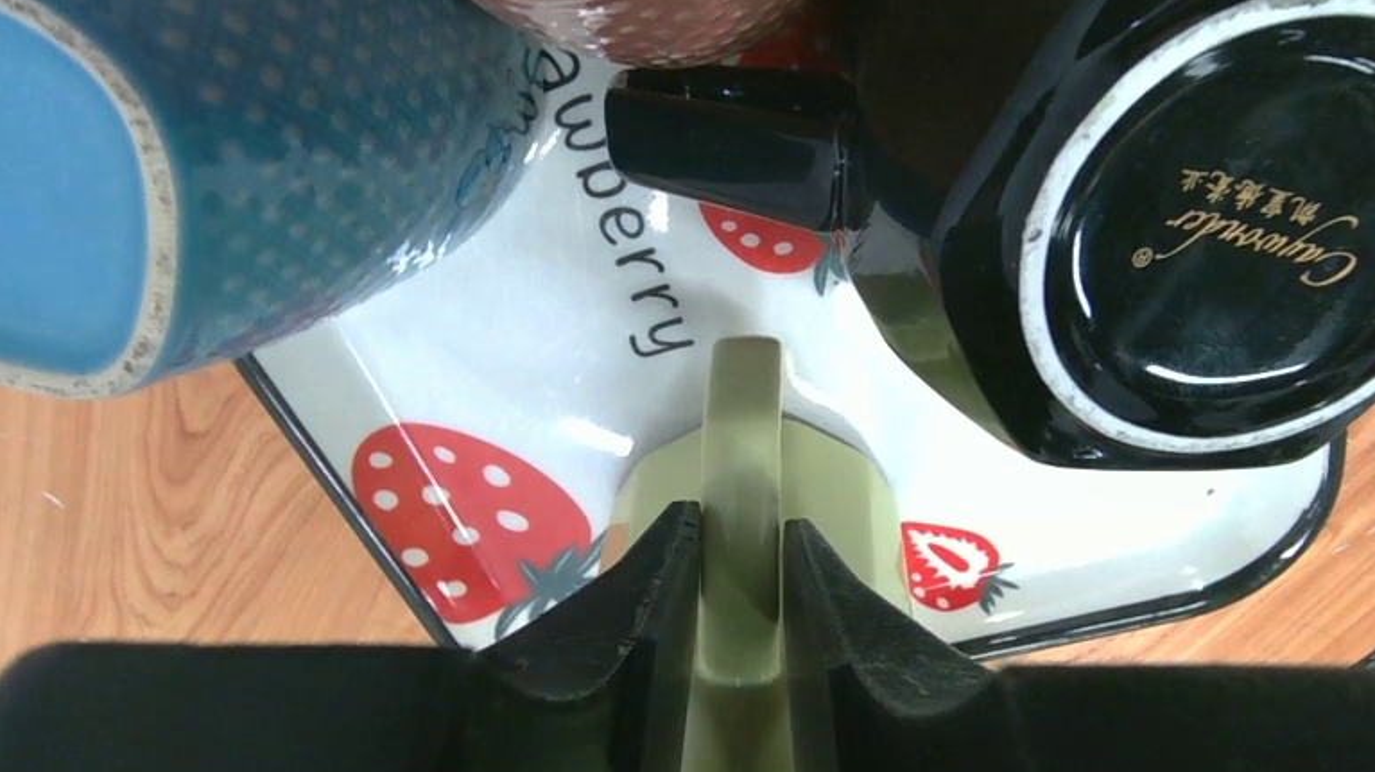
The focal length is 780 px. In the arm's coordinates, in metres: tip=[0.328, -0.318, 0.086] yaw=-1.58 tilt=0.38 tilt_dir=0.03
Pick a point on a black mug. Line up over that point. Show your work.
Black mug: pixel (1144, 181)
Where the gripper would land: (739, 519)
Offset right in the image ~ 0.039 m
Offset up in the image ~ 0.073 m
Image right, in the arm's axes = (cos(yaw), sin(yaw)) = (cos(-1.58), sin(-1.58)) = (-0.009, -1.000)
Image up, in the arm's axes = (-sin(yaw), cos(yaw)) = (1.000, -0.009)
Move = offset right * image right + offset up * image up = 0.039 * (-0.009, -1.000) + 0.073 * (1.000, -0.009) = (0.073, -0.040) m
Target = tip + move = (0.328, -0.318) + (0.073, -0.040) = (0.401, -0.358) m
Length of the move = sqrt(0.073**2 + (-0.040)**2) = 0.083 m
Lined up already (within 0.02 m)? 0.083 >= 0.02, so no
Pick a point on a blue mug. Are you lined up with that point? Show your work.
Blue mug: pixel (251, 142)
Where the gripper would land: (739, 519)
Offset right in the image ~ -0.057 m
Offset up in the image ~ 0.073 m
Image right, in the arm's axes = (cos(yaw), sin(yaw)) = (cos(-1.58), sin(-1.58)) = (-0.009, -1.000)
Image up, in the arm's axes = (-sin(yaw), cos(yaw)) = (1.000, -0.009)
Move = offset right * image right + offset up * image up = -0.057 * (-0.009, -1.000) + 0.073 * (1.000, -0.009) = (0.074, 0.056) m
Target = tip + move = (0.328, -0.318) + (0.074, 0.056) = (0.402, -0.262) m
Length of the move = sqrt(0.074**2 + 0.056**2) = 0.093 m
Lined up (within 0.02 m)? 0.093 >= 0.02, so no
